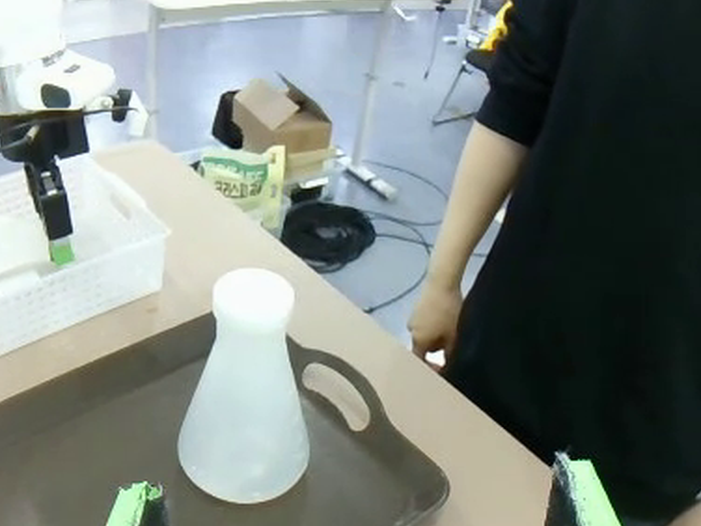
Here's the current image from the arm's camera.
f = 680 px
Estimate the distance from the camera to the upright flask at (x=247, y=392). 0.44 m
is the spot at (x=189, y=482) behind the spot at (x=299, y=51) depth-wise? no
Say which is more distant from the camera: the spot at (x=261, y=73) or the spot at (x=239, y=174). the spot at (x=261, y=73)
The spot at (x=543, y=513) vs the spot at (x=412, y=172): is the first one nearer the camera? yes
